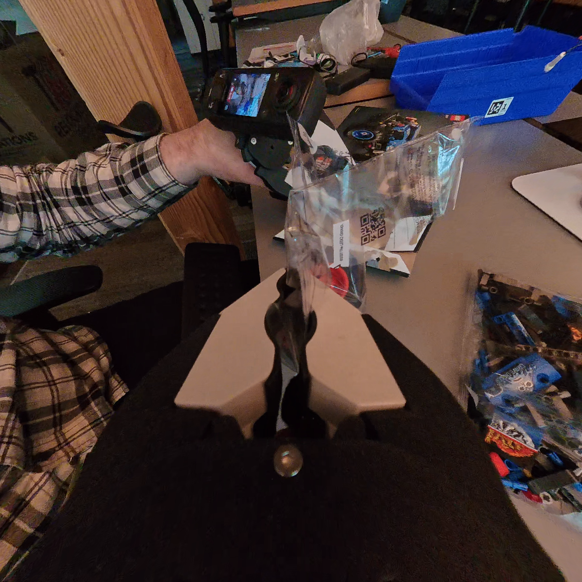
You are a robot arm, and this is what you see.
Find the distance between the spot at (565,564) and the camera. Measure in m.
0.163 metres.
What's the depth to the spot at (272,262) in m?
0.346 metres.
Is the spot at (411,505) in excess of 0.094 metres from the lens? Reply YES or NO.
NO.
Say how far the spot at (411,505) is from the spot at (448,193). Measure in m.
0.246 metres.
Any idea how far the spot at (471,187) is from the spot at (201,341) in m?
0.485 metres.
From this vantage point, how far off is the spot at (471,187) in m?
0.395 metres.
